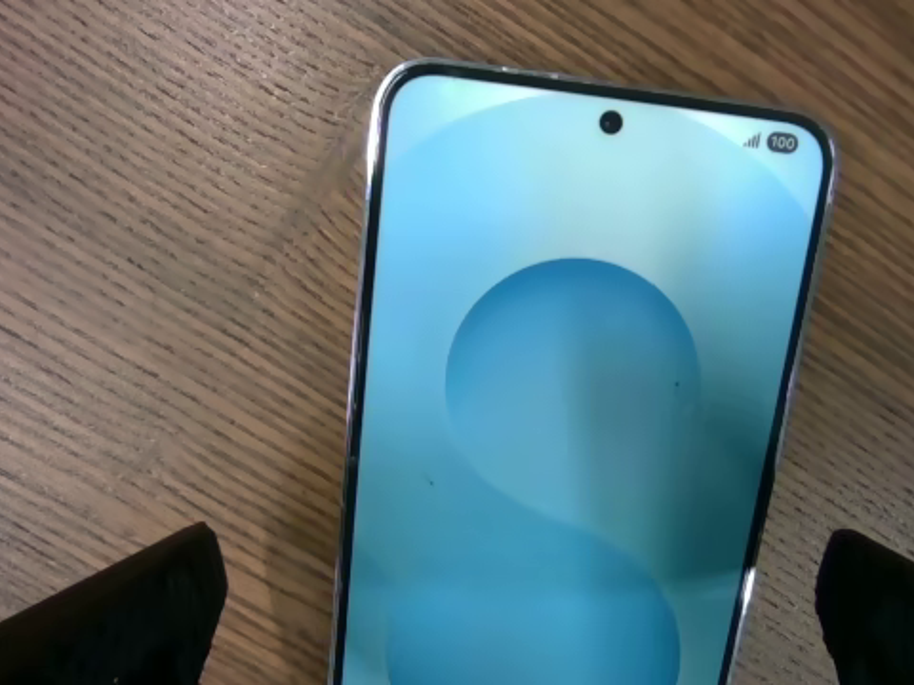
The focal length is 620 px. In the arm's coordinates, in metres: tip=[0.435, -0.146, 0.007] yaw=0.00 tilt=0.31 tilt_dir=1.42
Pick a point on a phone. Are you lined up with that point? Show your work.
Phone: pixel (568, 381)
Where the gripper would land: (522, 533)
Gap right in the picture ≈ 0.007 m
Gap up in the picture ≈ 0.026 m
Picture right, in the arm's axes = (cos(yaw), sin(yaw)) = (cos(0.00), sin(0.00)) = (1.000, 0.000)
Picture up, in the arm's axes = (-sin(yaw), cos(yaw)) = (0.000, 1.000)
Move = gap right × picture right + gap up × picture up = 0.007 × (1.000, 0.000) + 0.026 × (0.000, 1.000) = (0.007, 0.026) m
Target = tip + move = (0.435, -0.146) + (0.007, 0.026) = (0.442, -0.120) m
Length of the move = √(0.007² + 0.026²) = 0.027 m
Lined up (within 0.02 m)? 0.027 ≥ 0.02, so no
